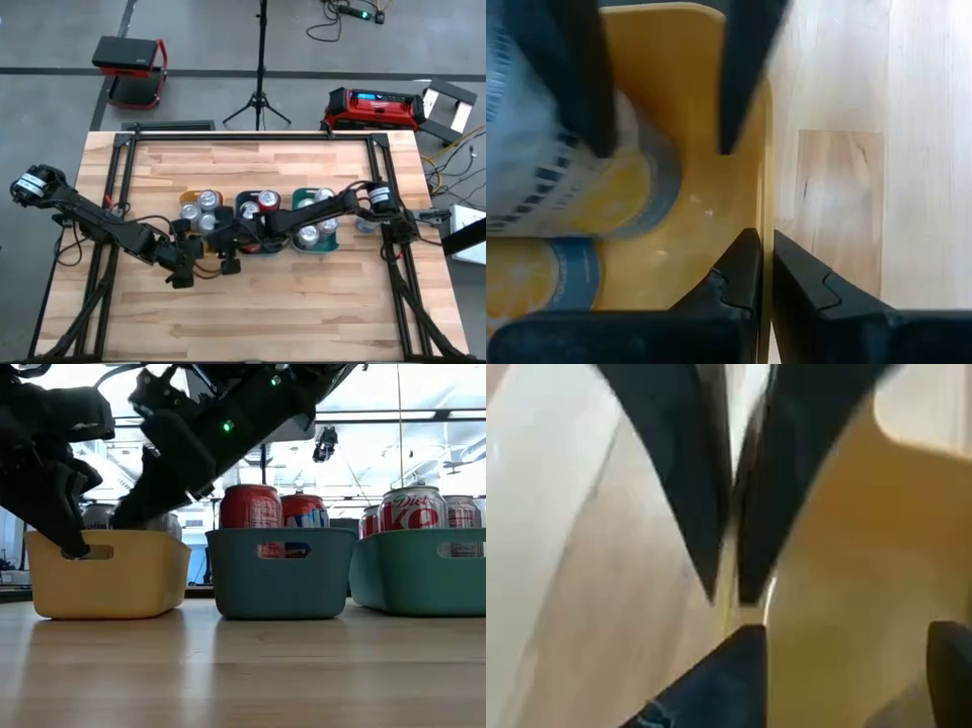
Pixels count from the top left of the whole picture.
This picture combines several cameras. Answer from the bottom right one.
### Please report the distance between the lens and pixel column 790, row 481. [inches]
roughly 5 in

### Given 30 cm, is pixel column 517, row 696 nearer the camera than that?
yep

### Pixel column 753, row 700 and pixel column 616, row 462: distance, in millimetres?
roughly 156 mm

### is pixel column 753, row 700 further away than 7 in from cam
nope

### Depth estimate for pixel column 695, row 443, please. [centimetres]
roughly 11 cm

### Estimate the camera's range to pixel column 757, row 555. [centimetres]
roughly 13 cm

